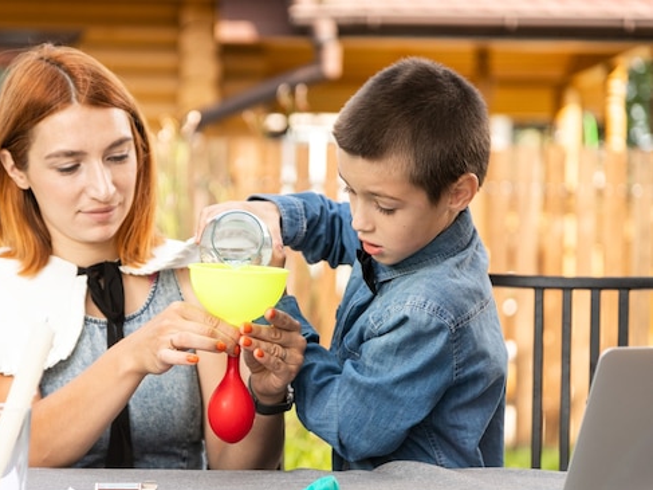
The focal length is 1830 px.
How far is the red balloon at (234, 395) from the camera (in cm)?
200.3
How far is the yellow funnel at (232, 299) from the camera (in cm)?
195.1
